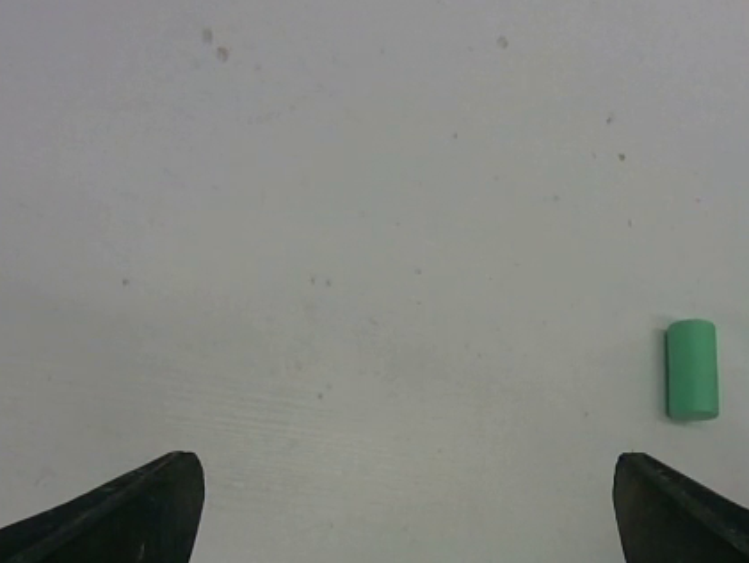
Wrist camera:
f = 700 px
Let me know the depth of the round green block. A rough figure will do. 430 millimeters
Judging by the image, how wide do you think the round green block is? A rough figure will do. 28 millimeters
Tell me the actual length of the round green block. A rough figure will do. 62 millimeters
